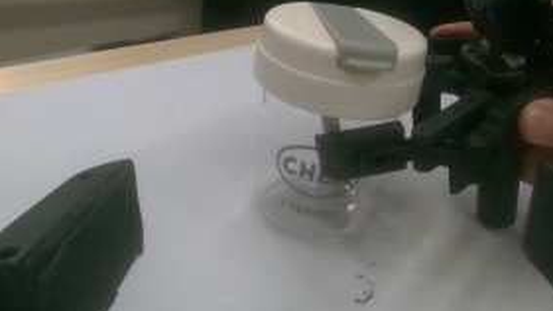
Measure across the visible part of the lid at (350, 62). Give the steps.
Real size ~ 7.6 cm
Edges: (256, 50), (424, 73)
Apparent size = sqrt((424 - 256)**2 + (73 - 50)**2) = 170 px
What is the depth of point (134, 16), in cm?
170.8
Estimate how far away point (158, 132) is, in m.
0.32
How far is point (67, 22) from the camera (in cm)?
152.6
